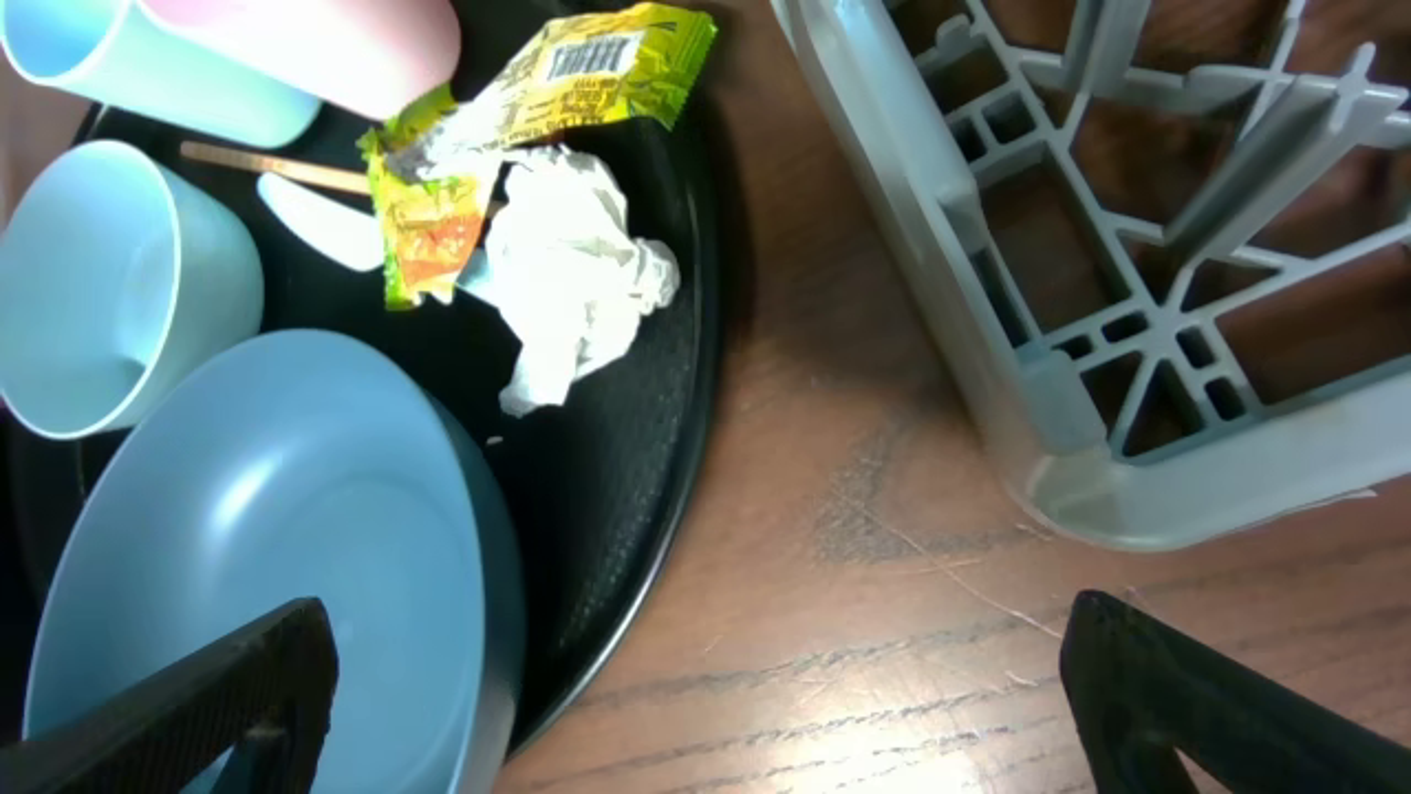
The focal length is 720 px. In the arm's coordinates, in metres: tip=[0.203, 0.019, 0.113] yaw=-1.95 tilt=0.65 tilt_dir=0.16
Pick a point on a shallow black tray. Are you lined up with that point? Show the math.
Shallow black tray: pixel (596, 462)
Going straight down, the gripper lands at: (854, 559)
Offset right in the picture: about -0.082 m
Offset up in the picture: about 0.029 m
Picture right, in the arm's axes = (cos(yaw), sin(yaw)) = (cos(-1.95), sin(-1.95)) = (-0.370, -0.929)
Picture up, in the arm's axes = (-sin(yaw), cos(yaw)) = (0.929, -0.370)
Move = offset right * picture right + offset up * picture up = -0.082 * (-0.370, -0.929) + 0.029 * (0.929, -0.370) = (0.057, 0.065) m
New position = tip + move = (0.203, 0.019) + (0.057, 0.065) = (0.260, 0.084) m
Distance to move = sqrt(0.057^2 + 0.065^2) = 0.086 m
Lined up (within 0.02 m)? 0.086 >= 0.02, so no
